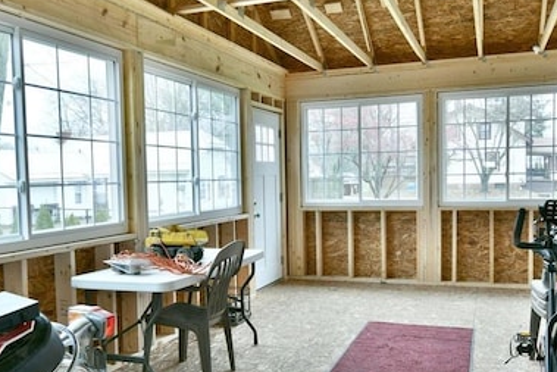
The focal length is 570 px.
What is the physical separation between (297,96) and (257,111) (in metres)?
0.99

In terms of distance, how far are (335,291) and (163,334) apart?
250 centimetres

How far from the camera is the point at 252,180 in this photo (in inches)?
258

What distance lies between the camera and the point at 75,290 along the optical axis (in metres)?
3.84

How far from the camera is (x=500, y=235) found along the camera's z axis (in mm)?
6922

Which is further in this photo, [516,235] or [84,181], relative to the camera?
[84,181]

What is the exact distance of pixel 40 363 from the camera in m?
1.84

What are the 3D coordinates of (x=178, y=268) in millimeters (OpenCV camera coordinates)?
(-671, 553, 3780)

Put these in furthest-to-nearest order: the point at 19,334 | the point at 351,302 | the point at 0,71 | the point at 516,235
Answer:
1. the point at 351,302
2. the point at 0,71
3. the point at 516,235
4. the point at 19,334

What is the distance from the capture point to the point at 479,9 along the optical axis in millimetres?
5226

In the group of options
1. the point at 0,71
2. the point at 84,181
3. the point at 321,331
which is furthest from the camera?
the point at 321,331

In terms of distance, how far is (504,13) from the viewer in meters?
6.56

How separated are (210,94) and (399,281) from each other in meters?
3.41

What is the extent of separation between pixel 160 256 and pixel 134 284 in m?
0.58

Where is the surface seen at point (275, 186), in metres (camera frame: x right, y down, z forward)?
(-0.04, 0.01, 7.39)

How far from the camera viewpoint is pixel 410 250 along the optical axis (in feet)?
24.0

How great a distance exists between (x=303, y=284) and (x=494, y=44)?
372 centimetres

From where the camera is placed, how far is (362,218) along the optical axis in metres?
7.48

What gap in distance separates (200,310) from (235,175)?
281 centimetres

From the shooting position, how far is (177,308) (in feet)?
12.1

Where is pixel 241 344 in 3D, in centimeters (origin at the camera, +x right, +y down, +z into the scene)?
(-31, 132, 466)

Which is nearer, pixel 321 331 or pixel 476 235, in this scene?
pixel 321 331
